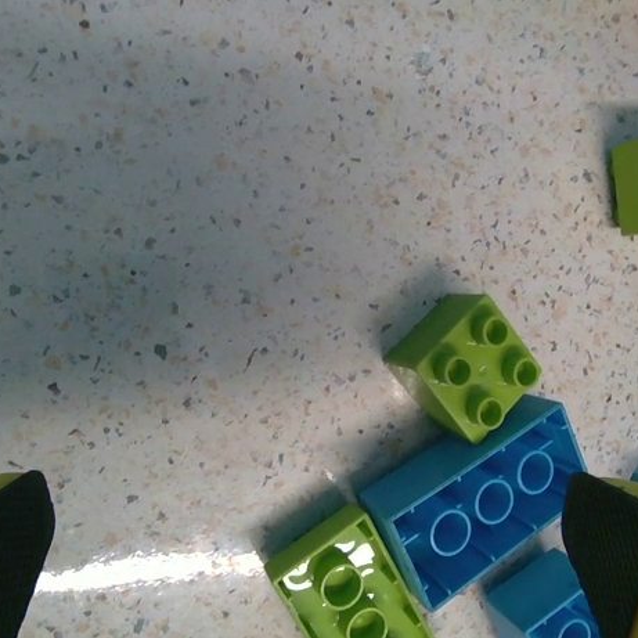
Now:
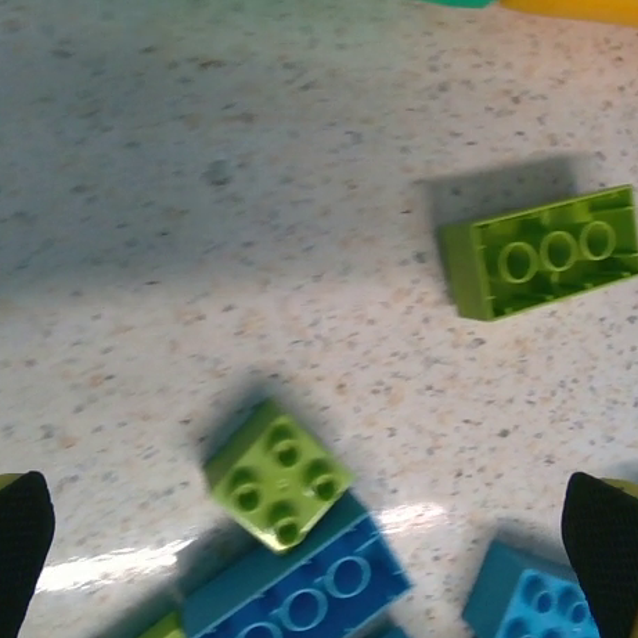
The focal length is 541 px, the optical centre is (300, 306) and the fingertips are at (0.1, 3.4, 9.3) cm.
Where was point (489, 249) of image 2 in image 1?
out of view
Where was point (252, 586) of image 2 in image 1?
[446, 472]
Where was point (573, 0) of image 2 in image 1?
out of view
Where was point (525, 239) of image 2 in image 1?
out of view
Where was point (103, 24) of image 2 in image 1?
out of view
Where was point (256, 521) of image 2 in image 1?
[454, 402]
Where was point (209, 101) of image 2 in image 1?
out of view
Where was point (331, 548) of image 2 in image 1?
[518, 443]
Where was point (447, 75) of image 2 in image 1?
[620, 7]
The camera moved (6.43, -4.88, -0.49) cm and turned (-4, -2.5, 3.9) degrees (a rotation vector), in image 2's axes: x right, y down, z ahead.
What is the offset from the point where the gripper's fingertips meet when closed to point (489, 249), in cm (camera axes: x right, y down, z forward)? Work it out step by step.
Match in image 1: out of view, so can't triangulate
Depth ≈ 17.3 cm
Right of the camera = (x - centre x) × depth / focal length = (489 - 300) × 17.3 / 541 = 6.0 cm
Down from the camera = (y - centre y) × depth / focal length = (249 - 306) × 17.3 / 541 = -1.8 cm
Offset = (right, down, depth) - fingertips = (6.0, -1.8, 17.3) - (0.1, 3.4, 9.3) = (5.9, -5.2, 8.0) cm
Between the fingers? no
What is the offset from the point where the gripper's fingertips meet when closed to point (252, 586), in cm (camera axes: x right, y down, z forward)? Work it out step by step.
Match in image 1: (446, 472)
Lens distortion: small
Corrected for the turn = (446, 472) rotated by (4, 2.5, -3.9) degrees = (478, 422)
Parallax in x = 478 - 252 = 226 px
Pixels from centre = 478 - 300 = 178 px
Depth = (focal length × move right - pixels from centre × move ahead) / parallax = (541 × 6.43 - 178 × (-0.49)) / 226 = (3478.63 - (-87.22)) / 226 = 3565.85 / 226 = 15.8 cm
Right of the camera = (x - centre x) × depth / focal length = (252 - 300) × 15.8 / 541 = -1.4 cm
Down from the camera = (y - centre y) × depth / focal length = (586 - 306) × 15.8 / 541 = 8.2 cm
Offset = (right, down, depth) - fingertips = (-1.4, 8.2, 15.8) - (0.1, 3.4, 9.3) = (-1.5, 4.8, 6.5) cm
Between the fingers? no
